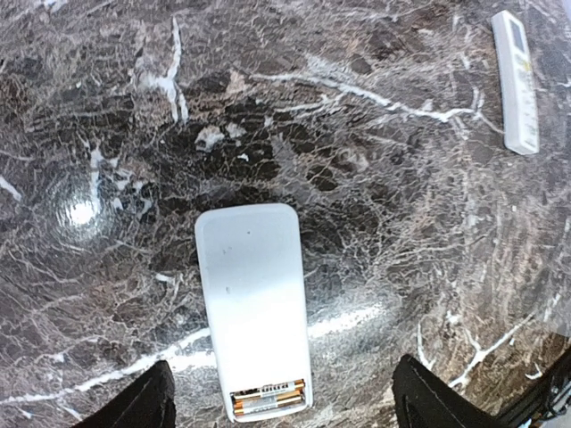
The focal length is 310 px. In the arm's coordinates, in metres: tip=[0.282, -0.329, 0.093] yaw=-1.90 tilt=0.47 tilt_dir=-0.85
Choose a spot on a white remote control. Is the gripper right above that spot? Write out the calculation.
White remote control: pixel (516, 78)
Where the gripper would land: (254, 317)
Error right in the image ≈ 0.239 m
Error up in the image ≈ 0.173 m
Image right, in the arm's axes = (cos(yaw), sin(yaw)) = (cos(-1.90), sin(-1.90)) = (-0.323, -0.946)
Image up, in the arm's axes = (-sin(yaw), cos(yaw)) = (0.946, -0.323)
Move = error right · image right + error up · image up = 0.239 · (-0.323, -0.946) + 0.173 · (0.946, -0.323) = (0.086, -0.282) m
New position = tip + move = (0.282, -0.329) + (0.086, -0.282) = (0.368, -0.611) m
Length of the move = √(0.086² + (-0.282)²) = 0.295 m
Lined up (within 0.02 m)? 0.295 ≥ 0.02, so no
